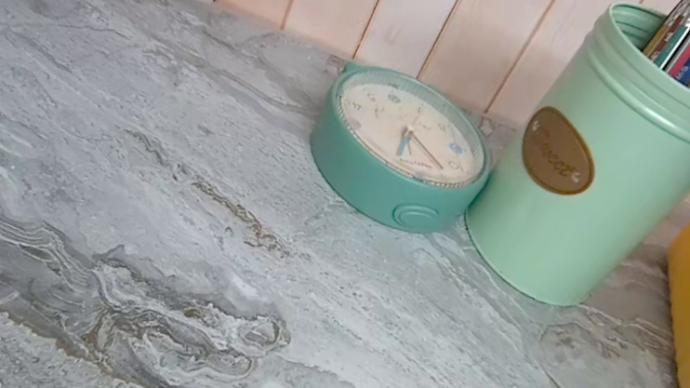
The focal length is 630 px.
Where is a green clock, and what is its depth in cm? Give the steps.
Location: (395, 142)
Endpoints: (323, 108), (475, 195)
Span in pixels = sqrt((475 - 323)^2 + (195 - 108)^2) = 175 px
Real span ≈ 11.1 cm
Depth = focal length * real span / span in pixels = 630 * 11.1 / 175 = 40.0 cm
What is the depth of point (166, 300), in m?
0.315
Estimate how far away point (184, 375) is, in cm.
29.1
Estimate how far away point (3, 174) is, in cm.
32.8
